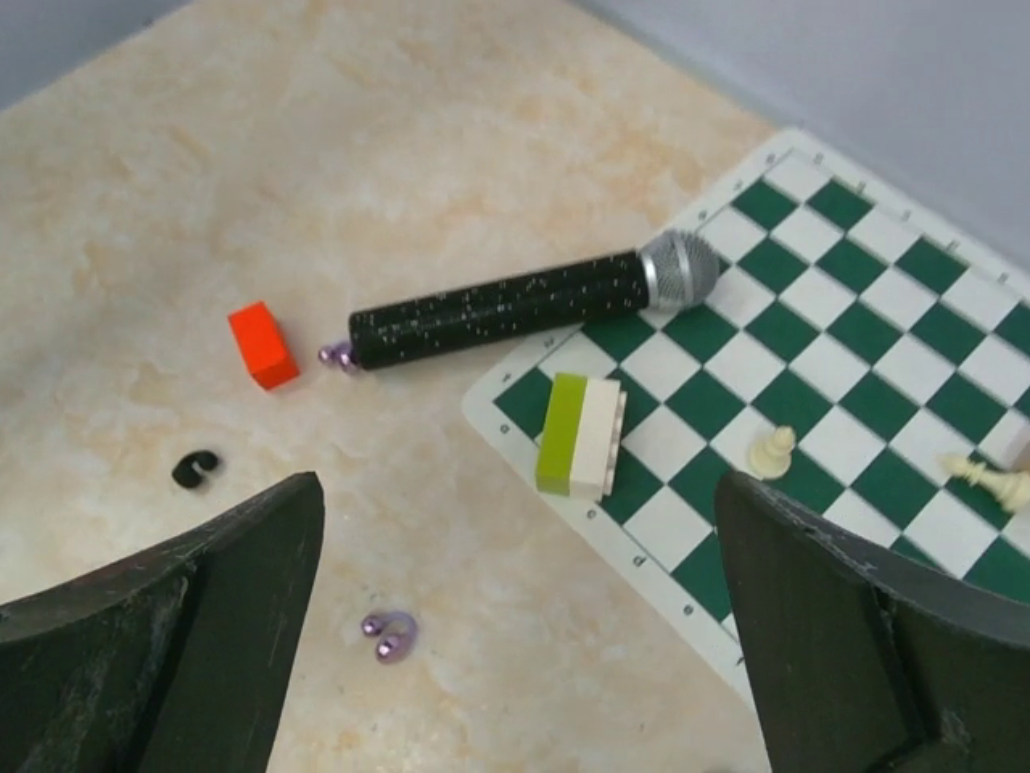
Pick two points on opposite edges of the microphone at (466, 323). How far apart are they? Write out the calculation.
Physical size ≈ 26.1 cm
Endpoints: (321, 361), (720, 258)
Size in pixels = √((720 − 321)² + (361 − 258)²) = 412 px
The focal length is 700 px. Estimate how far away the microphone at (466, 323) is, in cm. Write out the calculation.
Distance from the camera = focal length × physical size / size in pixels = 700 × 26.1 / 412 = 44.3 cm
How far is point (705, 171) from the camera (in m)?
0.513
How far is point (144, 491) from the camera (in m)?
0.425
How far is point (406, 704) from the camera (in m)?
0.366
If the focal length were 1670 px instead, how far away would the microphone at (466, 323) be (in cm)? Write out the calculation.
Distance from the camera = focal length × physical size / size in pixels = 1670 × 26.1 / 412 = 105.8 cm
